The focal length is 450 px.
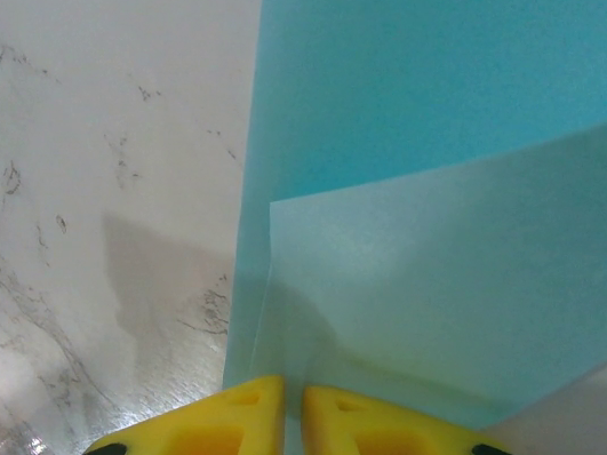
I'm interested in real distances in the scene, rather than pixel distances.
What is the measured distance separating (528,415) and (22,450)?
0.227 meters

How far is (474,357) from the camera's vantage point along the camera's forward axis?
2.68 inches

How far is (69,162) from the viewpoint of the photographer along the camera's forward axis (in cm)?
11.7

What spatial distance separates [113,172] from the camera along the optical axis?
0.107 metres

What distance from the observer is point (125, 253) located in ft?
0.374

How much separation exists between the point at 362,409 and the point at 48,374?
138mm

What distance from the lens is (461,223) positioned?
0.064 metres

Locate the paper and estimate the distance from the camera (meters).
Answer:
(449,120), 0.061 meters

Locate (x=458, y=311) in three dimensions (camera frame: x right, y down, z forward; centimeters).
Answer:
(2.3, 1.3, 6.8)

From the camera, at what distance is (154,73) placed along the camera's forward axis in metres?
0.090

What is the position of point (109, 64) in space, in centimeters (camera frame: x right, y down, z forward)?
(-4.2, -3.5, 9.7)

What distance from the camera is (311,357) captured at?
0.284 feet

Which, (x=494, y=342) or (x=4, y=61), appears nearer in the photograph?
(x=494, y=342)

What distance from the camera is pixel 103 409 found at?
5.74 inches

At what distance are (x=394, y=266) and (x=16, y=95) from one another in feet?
0.375

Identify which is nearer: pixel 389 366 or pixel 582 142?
pixel 582 142

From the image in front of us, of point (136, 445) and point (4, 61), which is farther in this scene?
point (4, 61)

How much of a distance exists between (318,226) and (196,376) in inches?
2.31
